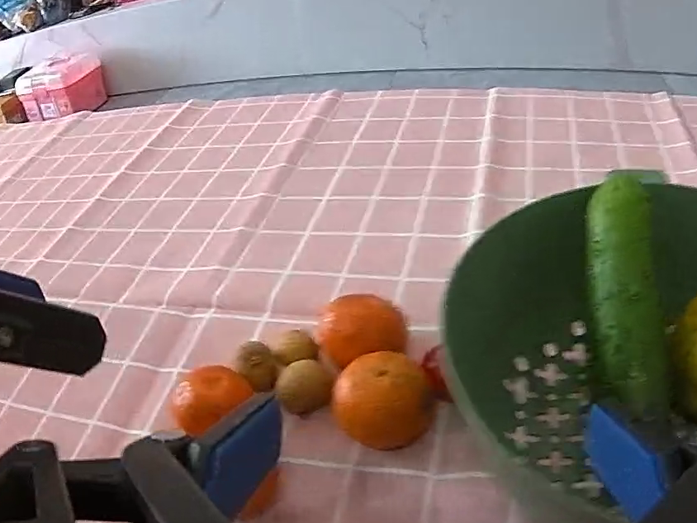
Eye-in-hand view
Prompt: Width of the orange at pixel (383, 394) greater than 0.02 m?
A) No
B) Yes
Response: B

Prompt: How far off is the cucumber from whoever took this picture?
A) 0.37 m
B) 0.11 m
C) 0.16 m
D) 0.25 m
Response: D

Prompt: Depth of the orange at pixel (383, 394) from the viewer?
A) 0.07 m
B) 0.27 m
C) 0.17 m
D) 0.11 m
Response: B

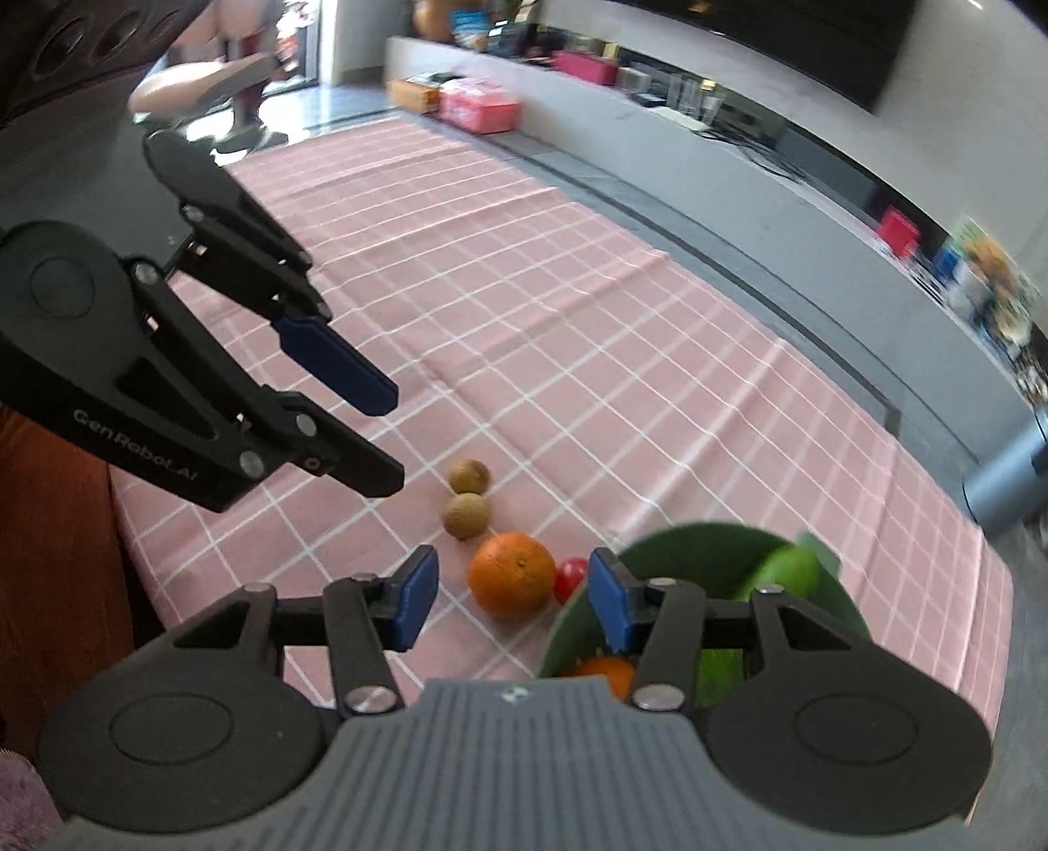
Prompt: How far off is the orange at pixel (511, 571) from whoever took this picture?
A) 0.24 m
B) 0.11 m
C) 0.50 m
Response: A

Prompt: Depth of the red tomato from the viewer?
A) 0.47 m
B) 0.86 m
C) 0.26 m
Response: C

